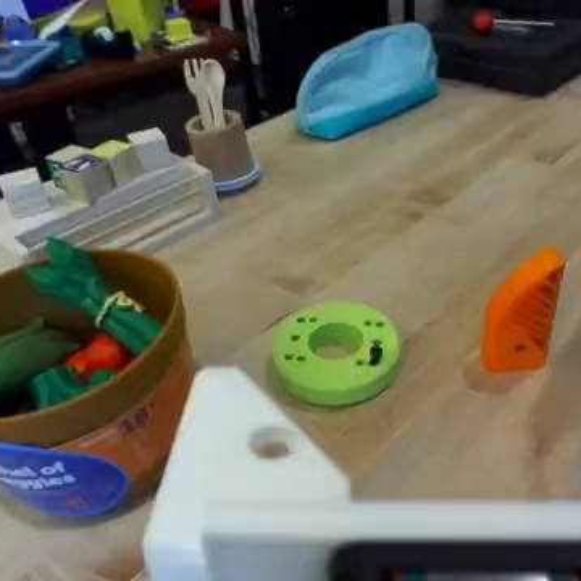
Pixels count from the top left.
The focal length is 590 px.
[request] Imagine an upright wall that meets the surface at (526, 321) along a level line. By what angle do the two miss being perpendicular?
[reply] 89 deg
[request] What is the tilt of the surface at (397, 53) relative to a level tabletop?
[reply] 68 deg
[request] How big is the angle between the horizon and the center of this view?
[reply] 37 deg
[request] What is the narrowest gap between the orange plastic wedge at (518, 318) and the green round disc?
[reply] 5.4 centimetres
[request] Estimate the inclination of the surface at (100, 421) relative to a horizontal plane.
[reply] 85 deg
